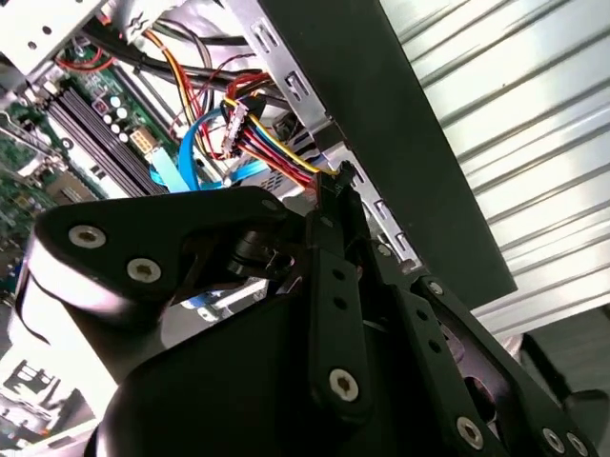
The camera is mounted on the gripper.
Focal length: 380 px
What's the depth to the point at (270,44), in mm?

145

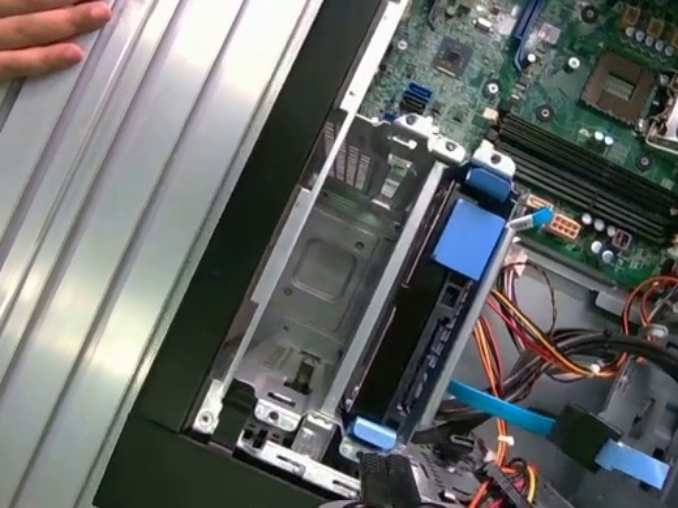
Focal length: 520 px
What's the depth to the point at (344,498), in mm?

182

